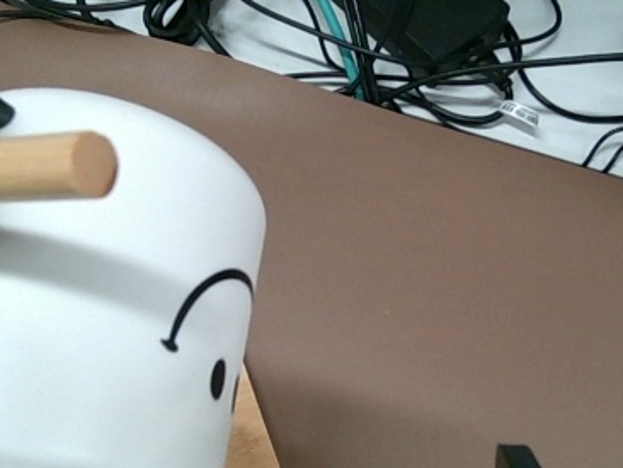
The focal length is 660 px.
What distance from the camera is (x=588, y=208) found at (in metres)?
0.45

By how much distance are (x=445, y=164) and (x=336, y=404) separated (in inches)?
7.30

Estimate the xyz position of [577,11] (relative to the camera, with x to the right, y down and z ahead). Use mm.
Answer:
(221, -185, 533)

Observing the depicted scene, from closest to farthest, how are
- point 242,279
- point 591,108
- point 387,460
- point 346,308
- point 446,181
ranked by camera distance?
point 242,279, point 387,460, point 346,308, point 446,181, point 591,108

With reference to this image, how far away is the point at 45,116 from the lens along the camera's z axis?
0.14 meters

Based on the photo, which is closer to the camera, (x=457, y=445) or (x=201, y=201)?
(x=201, y=201)

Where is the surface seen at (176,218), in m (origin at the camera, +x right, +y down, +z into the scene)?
(-0.029, -0.003, 0.146)

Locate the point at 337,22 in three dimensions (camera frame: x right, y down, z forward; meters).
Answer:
(0.020, -0.156, 0.487)

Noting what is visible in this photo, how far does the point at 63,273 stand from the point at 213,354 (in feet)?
0.12

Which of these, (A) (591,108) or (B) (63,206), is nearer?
(B) (63,206)

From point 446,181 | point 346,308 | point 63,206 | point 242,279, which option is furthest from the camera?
point 446,181

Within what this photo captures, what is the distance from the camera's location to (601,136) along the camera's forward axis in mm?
487

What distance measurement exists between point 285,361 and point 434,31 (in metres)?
0.27

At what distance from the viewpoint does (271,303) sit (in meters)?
0.43

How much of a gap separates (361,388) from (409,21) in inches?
10.67

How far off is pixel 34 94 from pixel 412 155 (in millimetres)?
349

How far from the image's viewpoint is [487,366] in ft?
1.35

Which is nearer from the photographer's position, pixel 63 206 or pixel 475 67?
pixel 63 206

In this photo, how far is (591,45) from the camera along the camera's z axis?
0.52 meters

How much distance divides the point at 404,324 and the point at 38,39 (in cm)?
34.8

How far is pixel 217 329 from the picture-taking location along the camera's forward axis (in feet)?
0.49

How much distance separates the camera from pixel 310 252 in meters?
0.44

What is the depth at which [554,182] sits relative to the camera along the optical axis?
18.20 inches
